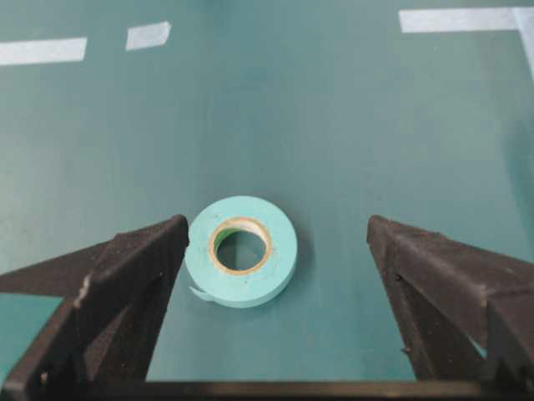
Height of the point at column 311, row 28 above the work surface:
0.0 centimeters
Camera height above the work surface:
24.7 centimeters
